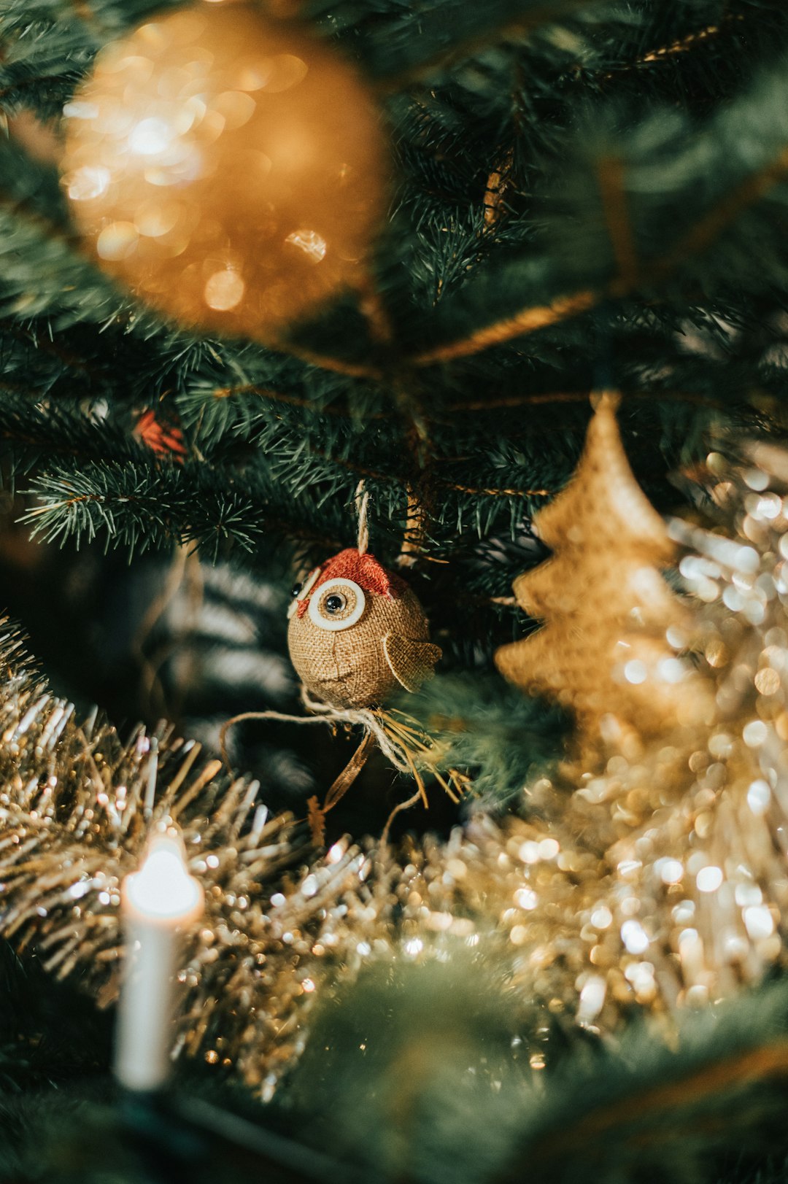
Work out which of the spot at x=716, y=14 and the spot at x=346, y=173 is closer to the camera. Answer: spot at x=346, y=173
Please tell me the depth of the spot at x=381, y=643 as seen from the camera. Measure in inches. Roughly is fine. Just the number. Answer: 13
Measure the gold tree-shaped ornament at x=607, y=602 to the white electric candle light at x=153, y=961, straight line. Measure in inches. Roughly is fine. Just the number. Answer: 6
